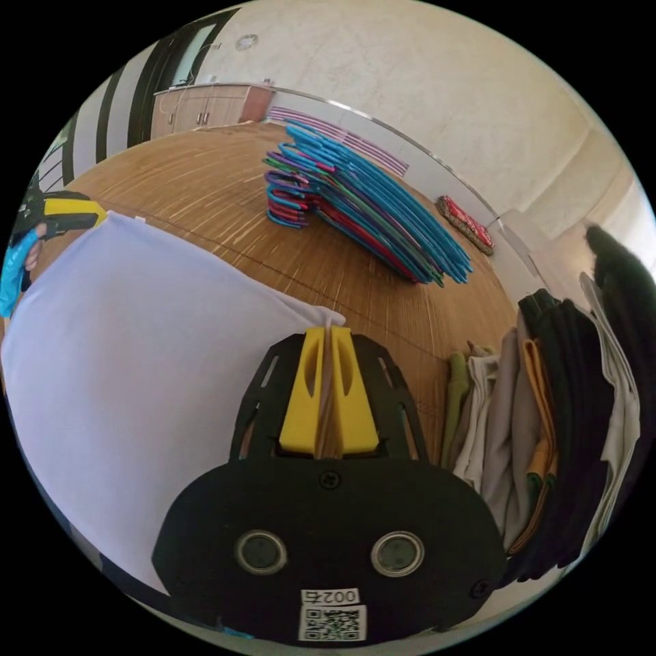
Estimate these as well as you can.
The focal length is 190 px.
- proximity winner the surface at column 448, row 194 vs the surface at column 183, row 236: the surface at column 183, row 236
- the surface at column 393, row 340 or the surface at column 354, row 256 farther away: the surface at column 354, row 256
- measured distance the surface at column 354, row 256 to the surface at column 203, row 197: 0.311 m
